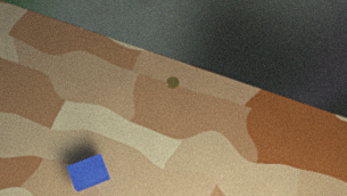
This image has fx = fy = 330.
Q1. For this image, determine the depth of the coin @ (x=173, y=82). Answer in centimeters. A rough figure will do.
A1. 52 cm.

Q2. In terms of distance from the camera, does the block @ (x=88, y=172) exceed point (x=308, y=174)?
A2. No.

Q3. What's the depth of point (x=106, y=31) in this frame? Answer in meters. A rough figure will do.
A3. 1.48 m.

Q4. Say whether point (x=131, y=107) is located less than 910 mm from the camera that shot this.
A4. Yes.

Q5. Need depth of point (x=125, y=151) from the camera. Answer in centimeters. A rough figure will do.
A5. 47 cm.

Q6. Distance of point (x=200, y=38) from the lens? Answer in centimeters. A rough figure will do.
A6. 153 cm.

